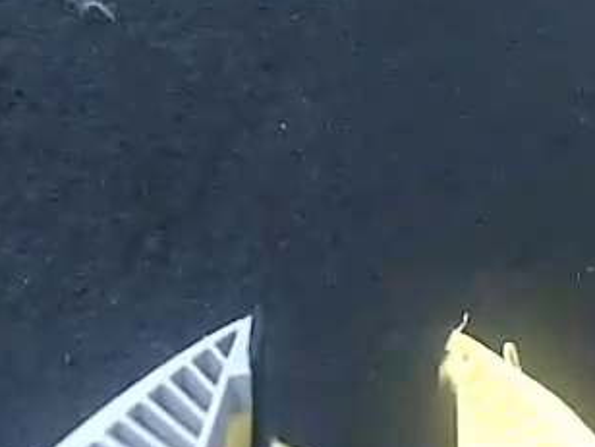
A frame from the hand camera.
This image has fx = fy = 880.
| deeper object, pixel (101,306) vs pixel (296,132) | pixel (296,132) |
| deeper object, pixel (466,238) vs pixel (327,411) | pixel (466,238) |
| deeper object, pixel (453,329) vs pixel (586,8) | pixel (586,8) |
| Euclidean pixel (101,306)–pixel (410,298) (metres) | 0.07 |
| pixel (296,132) ↔ pixel (453,329) distance (metres) | 0.07 |
